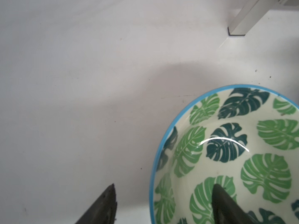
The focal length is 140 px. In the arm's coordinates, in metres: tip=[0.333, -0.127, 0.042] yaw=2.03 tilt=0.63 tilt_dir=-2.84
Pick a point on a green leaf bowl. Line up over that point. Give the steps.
Green leaf bowl: at (270, 143)
Going straight down, the gripper lands at: (163, 194)
Offset right in the image: about 0.090 m
Offset up in the image: about 0.031 m
Image right, in the arm's axes = (cos(yaw), sin(yaw)) = (cos(2.03), sin(2.03)) = (-0.443, 0.896)
Image up, in the arm's axes = (-sin(yaw), cos(yaw)) = (-0.896, -0.443)
Move = offset right * image right + offset up * image up = 0.090 * (-0.443, 0.896) + 0.031 * (-0.896, -0.443) = (-0.068, 0.067) m
New position = tip + move = (0.333, -0.127) + (-0.068, 0.067) = (0.265, -0.060) m
Length of the move = sqrt((-0.068)^2 + 0.067^2) = 0.095 m
Already lined up (within 0.02 m)? 0.095 >= 0.02, so no
